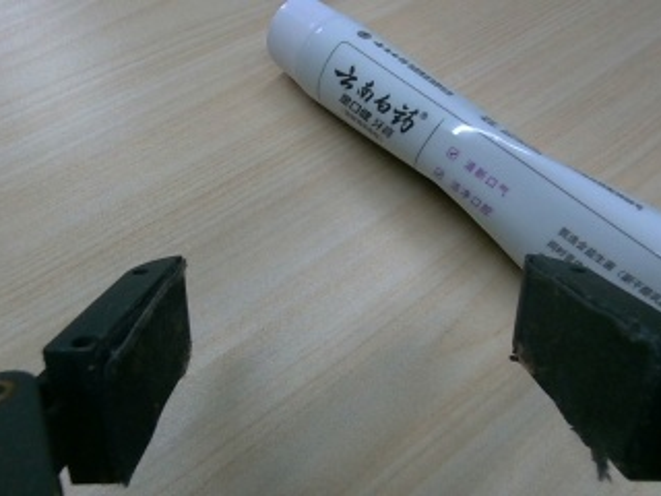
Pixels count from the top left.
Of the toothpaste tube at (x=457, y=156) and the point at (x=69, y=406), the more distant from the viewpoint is the toothpaste tube at (x=457, y=156).
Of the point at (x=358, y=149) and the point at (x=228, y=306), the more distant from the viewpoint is the point at (x=358, y=149).
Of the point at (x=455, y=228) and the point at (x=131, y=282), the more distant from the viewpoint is the point at (x=455, y=228).
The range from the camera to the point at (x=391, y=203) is 5.9 inches.
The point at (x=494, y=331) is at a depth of 5.1 inches.
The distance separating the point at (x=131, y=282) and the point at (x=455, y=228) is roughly 4.0 inches.
